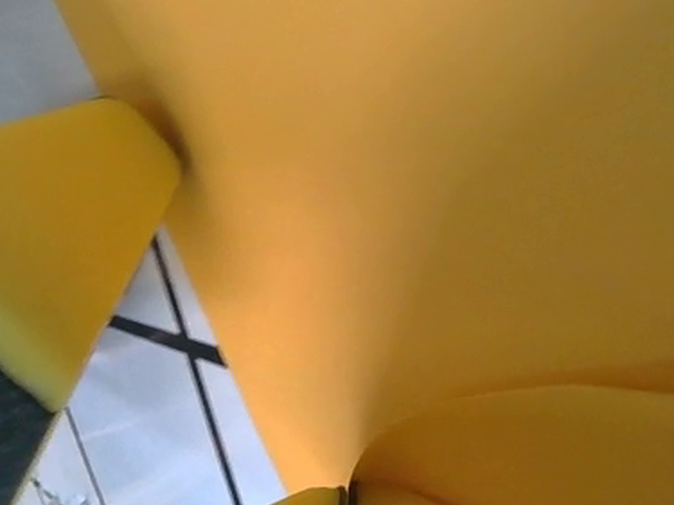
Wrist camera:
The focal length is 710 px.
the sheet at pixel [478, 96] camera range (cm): 6.1
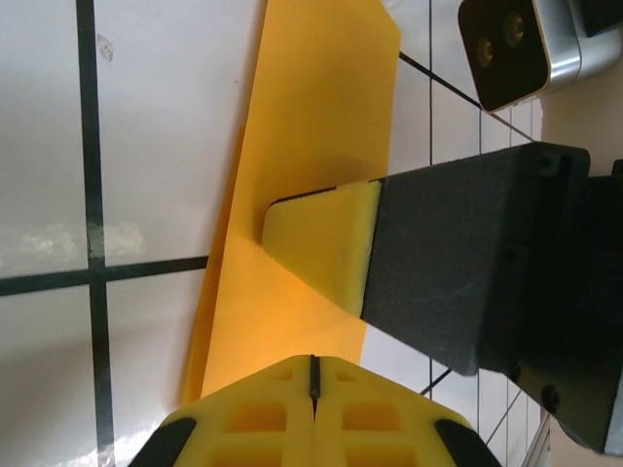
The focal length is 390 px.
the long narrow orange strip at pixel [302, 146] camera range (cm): 14.9
